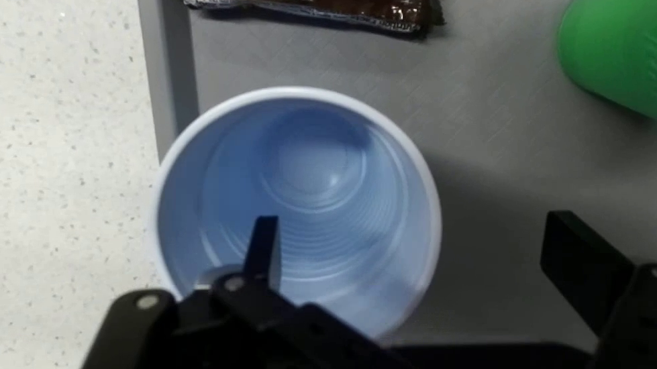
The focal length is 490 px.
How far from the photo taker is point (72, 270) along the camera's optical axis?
282mm

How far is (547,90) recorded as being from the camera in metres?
0.26

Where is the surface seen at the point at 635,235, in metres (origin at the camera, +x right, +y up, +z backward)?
(0.169, -0.028, -0.275)

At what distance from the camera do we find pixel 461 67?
252 millimetres

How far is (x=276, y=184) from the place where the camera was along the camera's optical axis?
0.25m

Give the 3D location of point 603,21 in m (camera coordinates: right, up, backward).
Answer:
(0.111, 0.066, -0.201)

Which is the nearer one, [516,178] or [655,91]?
[655,91]

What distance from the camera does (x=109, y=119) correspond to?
0.846ft

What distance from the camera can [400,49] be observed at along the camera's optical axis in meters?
0.25

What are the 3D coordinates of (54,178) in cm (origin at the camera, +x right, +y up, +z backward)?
(-15.0, 0.3, -26.7)

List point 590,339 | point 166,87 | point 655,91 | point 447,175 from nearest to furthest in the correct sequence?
1. point 655,91
2. point 166,87
3. point 447,175
4. point 590,339

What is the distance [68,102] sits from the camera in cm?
25.6

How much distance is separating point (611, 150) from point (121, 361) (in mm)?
260

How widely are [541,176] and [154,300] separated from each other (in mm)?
224

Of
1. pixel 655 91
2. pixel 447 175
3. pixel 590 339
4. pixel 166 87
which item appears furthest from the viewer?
pixel 590 339

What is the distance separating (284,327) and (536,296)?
0.768ft

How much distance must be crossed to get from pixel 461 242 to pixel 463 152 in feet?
0.17

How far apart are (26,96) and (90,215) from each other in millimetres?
71

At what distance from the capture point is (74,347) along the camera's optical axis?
0.29 m

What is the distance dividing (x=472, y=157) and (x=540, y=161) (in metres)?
0.04

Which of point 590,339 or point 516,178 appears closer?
point 516,178

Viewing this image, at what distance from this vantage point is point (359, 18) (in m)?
0.23

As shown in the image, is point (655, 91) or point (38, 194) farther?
point (38, 194)
